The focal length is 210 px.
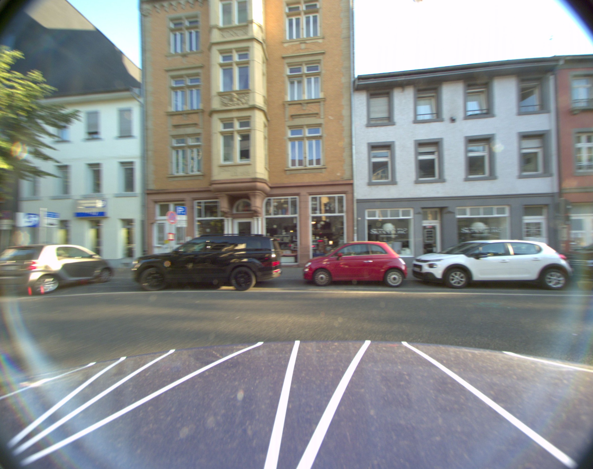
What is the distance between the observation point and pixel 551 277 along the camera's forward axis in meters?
5.95

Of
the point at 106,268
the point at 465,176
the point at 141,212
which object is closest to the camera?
the point at 106,268

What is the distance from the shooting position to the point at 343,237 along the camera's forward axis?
1240 cm

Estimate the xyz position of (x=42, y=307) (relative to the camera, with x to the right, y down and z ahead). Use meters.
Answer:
(-6.65, 1.85, 5.43)

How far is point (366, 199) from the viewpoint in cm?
1077

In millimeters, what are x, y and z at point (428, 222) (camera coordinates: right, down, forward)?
(6926, -769, 10996)

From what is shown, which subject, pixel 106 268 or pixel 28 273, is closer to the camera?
pixel 28 273

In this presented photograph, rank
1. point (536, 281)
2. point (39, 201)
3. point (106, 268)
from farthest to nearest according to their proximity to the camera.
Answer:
point (39, 201)
point (106, 268)
point (536, 281)

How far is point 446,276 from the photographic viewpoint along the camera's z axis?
6.35 m

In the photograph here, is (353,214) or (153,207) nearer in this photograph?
(353,214)

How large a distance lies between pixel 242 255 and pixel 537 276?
28.3ft

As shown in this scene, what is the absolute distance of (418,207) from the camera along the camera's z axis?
10.5 m

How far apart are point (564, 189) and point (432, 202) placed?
5838mm

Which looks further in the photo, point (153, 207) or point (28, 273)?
point (153, 207)

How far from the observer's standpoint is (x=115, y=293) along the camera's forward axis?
6772 mm

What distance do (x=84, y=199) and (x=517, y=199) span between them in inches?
923

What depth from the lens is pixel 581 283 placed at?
6.15 m

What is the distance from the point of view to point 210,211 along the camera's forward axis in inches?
552

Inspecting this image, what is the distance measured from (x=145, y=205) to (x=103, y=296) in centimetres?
720

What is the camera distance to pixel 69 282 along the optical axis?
280 inches

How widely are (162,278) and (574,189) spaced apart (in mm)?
17685

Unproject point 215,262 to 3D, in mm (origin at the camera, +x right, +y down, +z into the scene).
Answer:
(-2485, 764, 6269)

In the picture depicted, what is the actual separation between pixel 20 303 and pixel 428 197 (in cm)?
1570
